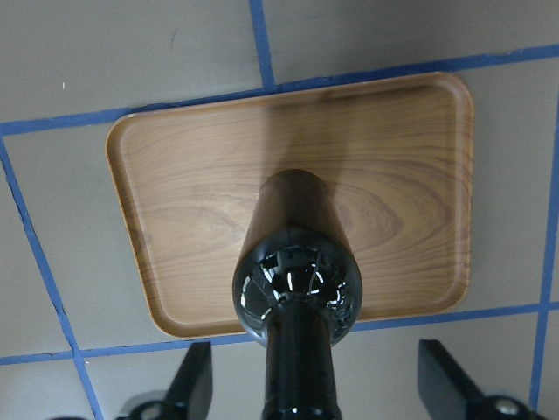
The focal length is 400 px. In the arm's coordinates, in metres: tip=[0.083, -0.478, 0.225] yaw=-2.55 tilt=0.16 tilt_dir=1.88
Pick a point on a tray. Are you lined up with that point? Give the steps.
Tray: at (387, 142)
Spot straight below the gripper: (313, 357)
Error right in the picture: about 0.069 m
Error up in the picture: about 0.063 m
Picture right, in the arm's axes = (cos(yaw), sin(yaw)) = (cos(-2.55), sin(-2.55)) = (-0.830, -0.558)
Picture up, in the arm's axes = (-sin(yaw), cos(yaw)) = (0.558, -0.830)
Move = error right * picture right + error up * picture up = 0.069 * (-0.830, -0.558) + 0.063 * (0.558, -0.830) = (-0.022, -0.091) m
Target = tip + move = (0.083, -0.478) + (-0.022, -0.091) = (0.061, -0.569) m
Distance to move = sqrt((-0.022)^2 + (-0.091)^2) = 0.094 m
Lined up (within 0.02 m)? 0.094 >= 0.02, so no
